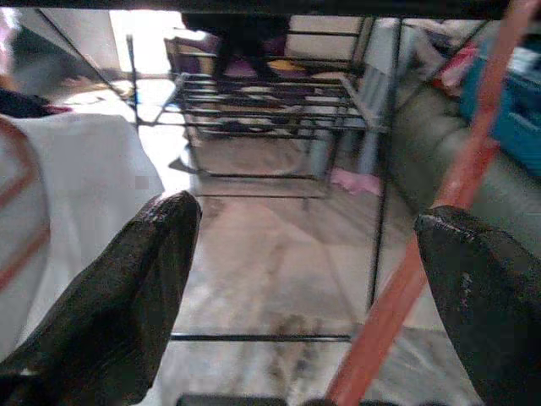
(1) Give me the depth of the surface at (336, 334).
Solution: 92.1 centimeters.
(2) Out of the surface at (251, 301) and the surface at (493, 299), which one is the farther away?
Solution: The surface at (251, 301).
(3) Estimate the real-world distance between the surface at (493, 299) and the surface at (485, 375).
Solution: 1.7 centimeters.
